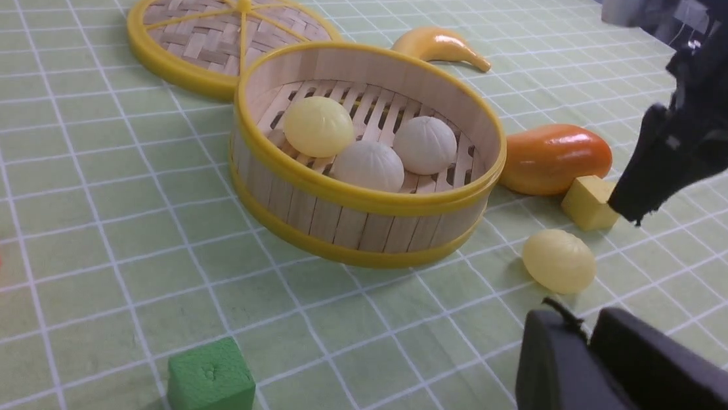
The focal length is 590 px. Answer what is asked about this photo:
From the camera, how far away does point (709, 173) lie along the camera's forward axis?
0.360 metres

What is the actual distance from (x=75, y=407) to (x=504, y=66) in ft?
2.019

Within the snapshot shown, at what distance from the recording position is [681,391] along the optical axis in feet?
0.295

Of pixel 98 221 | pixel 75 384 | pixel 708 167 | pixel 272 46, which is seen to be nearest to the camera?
pixel 75 384

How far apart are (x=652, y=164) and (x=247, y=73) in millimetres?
295

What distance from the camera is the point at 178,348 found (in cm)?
34.4

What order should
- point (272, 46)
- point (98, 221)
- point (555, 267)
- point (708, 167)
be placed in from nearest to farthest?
point (708, 167)
point (98, 221)
point (555, 267)
point (272, 46)

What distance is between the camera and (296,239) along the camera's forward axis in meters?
0.423

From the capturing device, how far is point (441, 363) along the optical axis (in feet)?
1.240

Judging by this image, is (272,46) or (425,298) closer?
(425,298)

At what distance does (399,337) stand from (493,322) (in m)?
0.072

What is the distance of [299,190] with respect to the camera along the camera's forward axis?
0.400m

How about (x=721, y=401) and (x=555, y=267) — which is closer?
(x=721, y=401)

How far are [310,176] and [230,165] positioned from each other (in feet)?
0.344

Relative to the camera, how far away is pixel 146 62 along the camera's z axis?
0.551 metres

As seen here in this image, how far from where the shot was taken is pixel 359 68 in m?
0.565

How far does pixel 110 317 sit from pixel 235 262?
8.7 cm

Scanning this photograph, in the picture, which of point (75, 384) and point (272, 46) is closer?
point (75, 384)

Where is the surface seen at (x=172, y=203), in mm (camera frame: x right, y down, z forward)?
(-140, -1, 431)

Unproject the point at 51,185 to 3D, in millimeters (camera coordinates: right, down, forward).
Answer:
(-221, -14, 416)

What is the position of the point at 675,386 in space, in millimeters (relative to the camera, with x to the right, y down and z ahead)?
(47, 27, 91)

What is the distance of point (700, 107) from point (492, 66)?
0.413 metres

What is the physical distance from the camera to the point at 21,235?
1.240 feet
